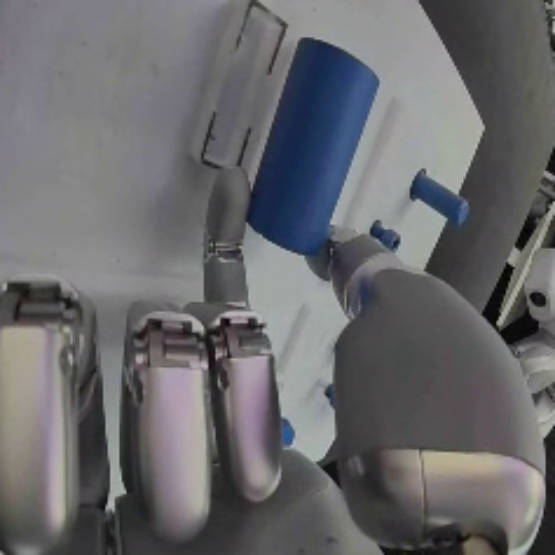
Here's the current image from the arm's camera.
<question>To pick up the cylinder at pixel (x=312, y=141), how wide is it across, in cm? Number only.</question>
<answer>3.1</answer>
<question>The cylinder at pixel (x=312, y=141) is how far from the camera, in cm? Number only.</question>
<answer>10.6</answer>
